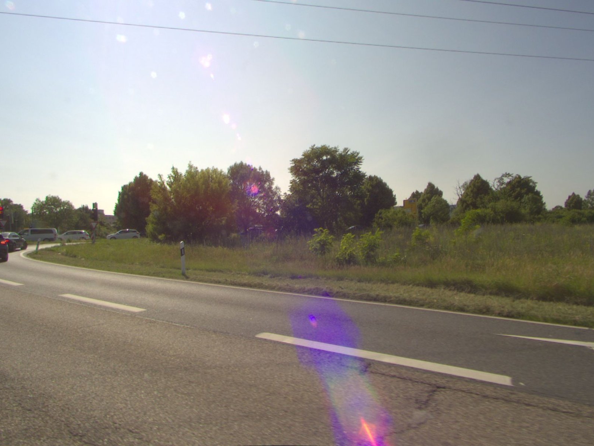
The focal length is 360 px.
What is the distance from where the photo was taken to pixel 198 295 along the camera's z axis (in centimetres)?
849

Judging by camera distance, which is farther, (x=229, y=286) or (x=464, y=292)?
(x=229, y=286)

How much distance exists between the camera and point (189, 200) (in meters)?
31.6

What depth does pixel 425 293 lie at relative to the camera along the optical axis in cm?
879

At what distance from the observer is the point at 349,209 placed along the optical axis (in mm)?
39012

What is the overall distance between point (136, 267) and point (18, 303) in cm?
759

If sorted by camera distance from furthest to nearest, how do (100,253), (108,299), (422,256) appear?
(100,253) → (422,256) → (108,299)

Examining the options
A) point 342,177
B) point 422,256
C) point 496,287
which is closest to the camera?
point 496,287

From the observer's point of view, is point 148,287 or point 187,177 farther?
point 187,177

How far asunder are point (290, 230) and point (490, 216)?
30.3 metres

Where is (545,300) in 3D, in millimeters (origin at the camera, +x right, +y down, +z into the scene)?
(5490, 1649, 8347)

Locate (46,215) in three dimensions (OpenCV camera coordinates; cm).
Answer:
(-5302, -147, 7452)

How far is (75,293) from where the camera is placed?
27.9ft

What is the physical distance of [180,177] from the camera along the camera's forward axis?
32.9 meters

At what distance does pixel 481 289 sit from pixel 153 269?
11167mm

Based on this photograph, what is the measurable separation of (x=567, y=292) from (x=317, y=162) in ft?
99.5

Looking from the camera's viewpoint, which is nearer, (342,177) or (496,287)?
(496,287)

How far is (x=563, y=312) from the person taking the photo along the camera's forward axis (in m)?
7.41

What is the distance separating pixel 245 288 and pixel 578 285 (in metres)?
7.77

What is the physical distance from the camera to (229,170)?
3962 cm

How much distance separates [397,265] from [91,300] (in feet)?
30.8

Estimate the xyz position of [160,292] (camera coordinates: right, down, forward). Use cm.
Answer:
(-335, 164, 874)

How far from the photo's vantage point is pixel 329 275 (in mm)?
11081
